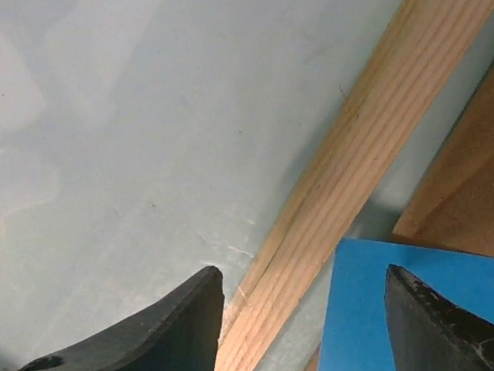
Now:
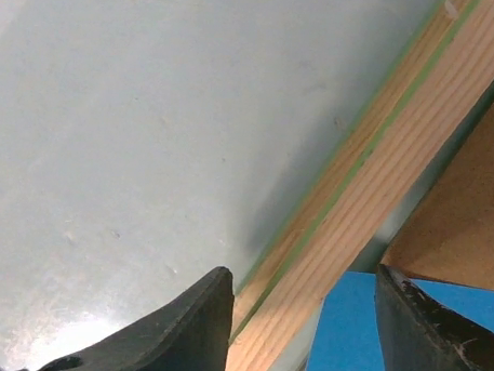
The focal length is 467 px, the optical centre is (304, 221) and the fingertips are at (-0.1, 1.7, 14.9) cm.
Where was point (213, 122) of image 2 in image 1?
[228, 97]
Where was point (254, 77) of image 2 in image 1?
[260, 51]
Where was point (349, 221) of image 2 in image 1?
[344, 183]
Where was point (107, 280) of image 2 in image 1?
[151, 250]
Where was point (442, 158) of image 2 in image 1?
[450, 120]
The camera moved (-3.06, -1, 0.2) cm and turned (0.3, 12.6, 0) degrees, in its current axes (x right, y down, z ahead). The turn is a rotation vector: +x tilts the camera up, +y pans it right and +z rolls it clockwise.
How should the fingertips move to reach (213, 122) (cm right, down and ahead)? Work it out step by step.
Same point in image 1: (228, 97)
Lens distortion: small
Without the rotation = (228, 97) rotated by (-0.3, -12.6, 0) degrees = (117, 92)
Parallax in x = 117 − 213 = -96 px
Pixels from centre = 117 − 304 = -187 px
Depth = (focal length × move right − pixels from centre × move ahead) / parallax = (467 × (-3.06) − (-187) × 0.2) / (-96) = (-1429.02 − (-37.4)) / (-96) = -1391.62 / (-96) = 14.5 cm
Right of the camera = (x − centre x) × depth / focal length = (213 − 304) × 14.5 / 467 = -2.8 cm
Down from the camera = (y − centre y) × depth / focal length = (122 − 221) × 14.5 / 467 = -3.1 cm
Offset = (right, down, depth) − fingertips = (-2.8, -3.1, 14.5) − (-0.1, 1.7, 14.9) = (-2.7, -4.8, -0.4) cm
Is that point where the fingertips would close? no
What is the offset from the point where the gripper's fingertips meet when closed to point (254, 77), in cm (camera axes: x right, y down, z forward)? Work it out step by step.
Same point in image 1: (260, 51)
Lens distortion: small
Without the rotation = (260, 51) rotated by (-0.3, -12.6, 0) degrees = (153, 46)
Parallax in x = 153 − 254 = -101 px
Pixels from centre = 153 − 304 = -151 px
Depth = (focal length × move right − pixels from centre × move ahead) / parallax = (467 × (-3.06) − (-151) × 0.2) / (-101) = (-1429.02 − (-30.2)) / (-101) = -1398.82 / (-101) = 13.8 cm
Right of the camera = (x − centre x) × depth / focal length = (254 − 304) × 13.8 / 467 = -1.5 cm
Down from the camera = (y − centre y) × depth / focal length = (77 − 221) × 13.8 / 467 = -4.3 cm
Offset = (right, down, depth) − fingertips = (-1.5, -4.3, 13.8) − (-0.1, 1.7, 14.9) = (-1.4, -6.0, -1.1) cm
Is that point where the fingertips would close? no
